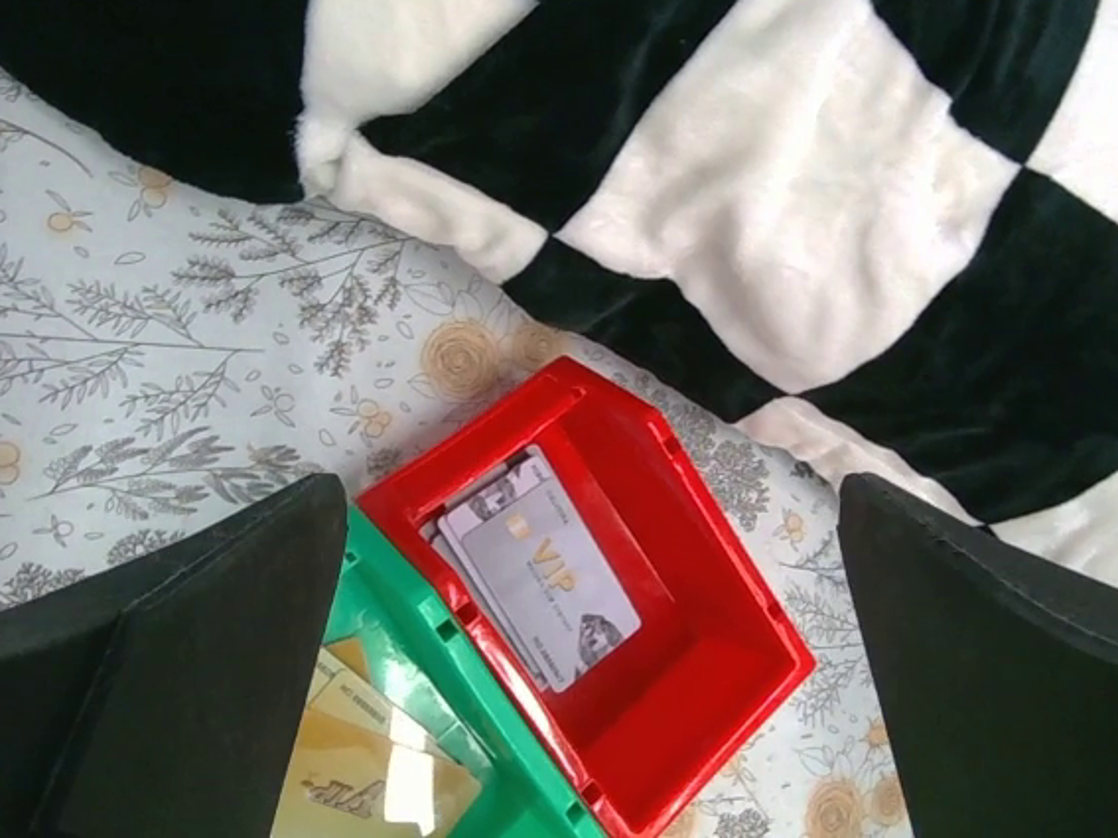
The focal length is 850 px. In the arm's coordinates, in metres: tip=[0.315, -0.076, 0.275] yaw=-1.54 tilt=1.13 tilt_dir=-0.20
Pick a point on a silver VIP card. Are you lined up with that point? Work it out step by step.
Silver VIP card: pixel (539, 574)
Going straight down, the gripper lands at: (342, 517)
Error right in the picture ~ 0.088 m
Error up in the picture ~ -0.025 m
Picture right, in the arm's axes = (cos(yaw), sin(yaw)) = (cos(-1.54), sin(-1.54)) = (0.031, -1.000)
Picture up, in the arm's axes = (-sin(yaw), cos(yaw)) = (1.000, 0.031)
Move = error right * picture right + error up * picture up = 0.088 * (0.031, -1.000) + (-0.025) * (1.000, 0.031) = (-0.022, -0.089) m
Target = tip + move = (0.315, -0.076) + (-0.022, -0.089) = (0.293, -0.165) m
Distance to move = sqrt((-0.022)**2 + (-0.089)**2) = 0.092 m
Lined up (within 0.02 m)? 0.092 >= 0.02, so no
